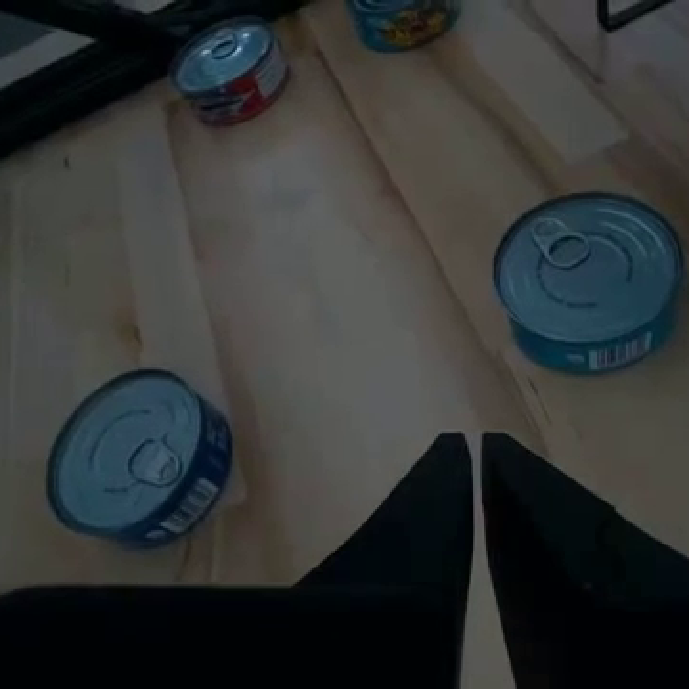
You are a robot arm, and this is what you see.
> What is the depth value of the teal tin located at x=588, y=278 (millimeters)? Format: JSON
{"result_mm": 285}
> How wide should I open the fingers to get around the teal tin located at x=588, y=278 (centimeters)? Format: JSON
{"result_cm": 8.3}
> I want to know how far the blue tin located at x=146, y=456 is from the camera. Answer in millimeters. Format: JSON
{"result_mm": 298}
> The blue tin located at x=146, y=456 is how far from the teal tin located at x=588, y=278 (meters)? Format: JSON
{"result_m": 0.226}
